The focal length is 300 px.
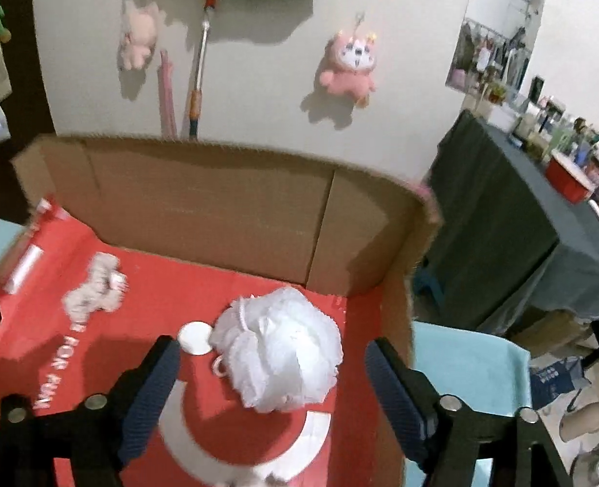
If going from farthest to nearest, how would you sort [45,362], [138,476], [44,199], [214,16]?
[214,16] → [44,199] → [45,362] → [138,476]

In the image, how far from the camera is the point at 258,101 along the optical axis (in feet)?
3.263

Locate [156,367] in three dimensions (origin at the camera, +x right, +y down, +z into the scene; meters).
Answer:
(-0.044, 0.039, 0.081)

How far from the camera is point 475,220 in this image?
747mm

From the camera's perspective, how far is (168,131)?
1.082 metres

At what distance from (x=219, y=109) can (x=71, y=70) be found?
0.767m

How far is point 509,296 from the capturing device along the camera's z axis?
533 millimetres

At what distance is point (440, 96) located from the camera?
0.872 metres

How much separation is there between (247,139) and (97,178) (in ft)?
3.115

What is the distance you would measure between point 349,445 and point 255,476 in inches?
2.83

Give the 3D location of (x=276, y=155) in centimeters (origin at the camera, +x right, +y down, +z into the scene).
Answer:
(-1.5, -5.9, 19.5)

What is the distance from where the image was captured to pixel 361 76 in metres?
0.811

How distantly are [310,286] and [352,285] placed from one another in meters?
0.039

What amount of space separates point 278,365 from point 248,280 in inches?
4.77

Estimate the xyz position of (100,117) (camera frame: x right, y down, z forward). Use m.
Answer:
(-0.887, -0.599, 1.068)

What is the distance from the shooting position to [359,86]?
0.834 m

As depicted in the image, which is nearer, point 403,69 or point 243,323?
point 243,323

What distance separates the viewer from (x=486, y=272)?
650mm

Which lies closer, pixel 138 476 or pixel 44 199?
pixel 138 476

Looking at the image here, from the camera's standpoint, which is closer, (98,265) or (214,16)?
(98,265)

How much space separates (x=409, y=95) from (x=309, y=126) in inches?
15.16

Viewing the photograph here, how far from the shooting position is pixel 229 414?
0.641ft

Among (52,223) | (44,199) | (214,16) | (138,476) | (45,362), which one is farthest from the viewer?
(214,16)
